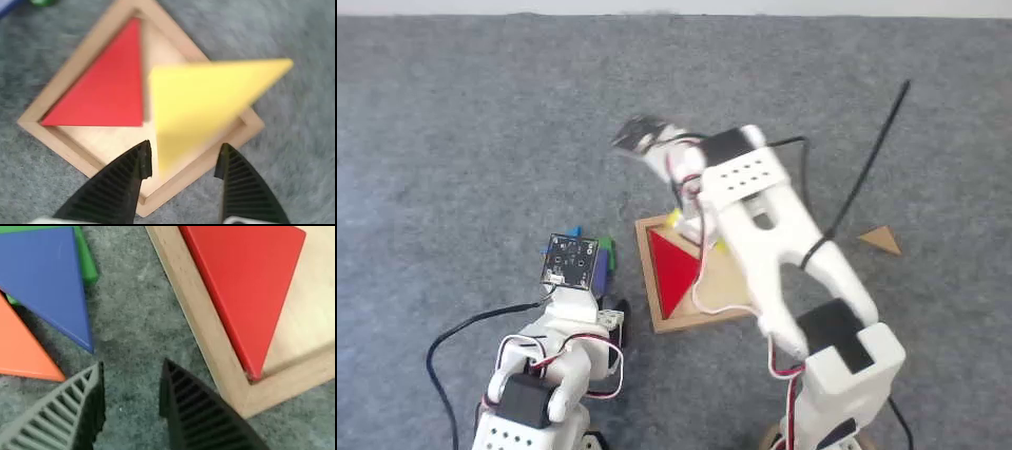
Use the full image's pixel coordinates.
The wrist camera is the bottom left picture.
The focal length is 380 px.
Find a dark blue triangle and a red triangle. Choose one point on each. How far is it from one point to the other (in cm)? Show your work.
Dark blue triangle: at (32, 271), depth: about 13.1 cm
Red triangle: at (235, 263), depth: about 14.9 cm
Offset across the image: about 7.4 cm
Depth offset = 14.9 - 13.1 = 1.8 cm
Total distance = sqrt(offset across the image^2 + depth offset^2) = sqrt(7.4^2 + 1.8^2) = 7.6 cm
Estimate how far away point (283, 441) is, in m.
0.14
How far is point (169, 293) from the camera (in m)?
0.15
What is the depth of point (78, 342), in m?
0.13
